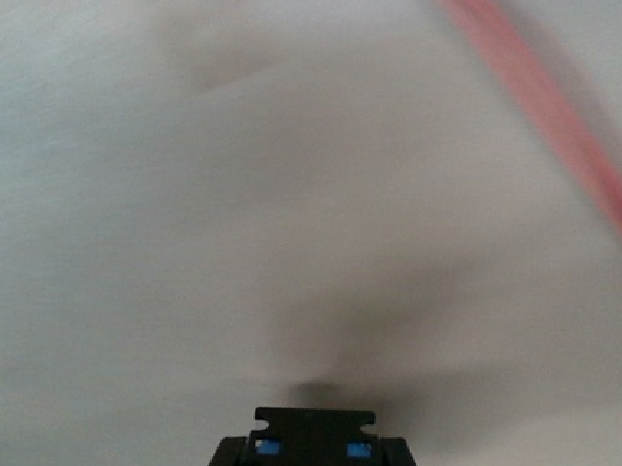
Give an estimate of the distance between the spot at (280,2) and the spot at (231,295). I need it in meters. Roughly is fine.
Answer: 0.08 meters
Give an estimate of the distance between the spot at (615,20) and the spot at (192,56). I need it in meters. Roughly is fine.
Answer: 0.10 meters
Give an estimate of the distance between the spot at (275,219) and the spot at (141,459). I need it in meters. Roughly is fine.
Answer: 0.10 meters
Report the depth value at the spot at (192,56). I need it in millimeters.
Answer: 136 millimeters
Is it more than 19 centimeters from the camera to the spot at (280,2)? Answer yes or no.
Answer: no
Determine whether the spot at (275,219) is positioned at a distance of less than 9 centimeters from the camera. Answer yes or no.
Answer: no
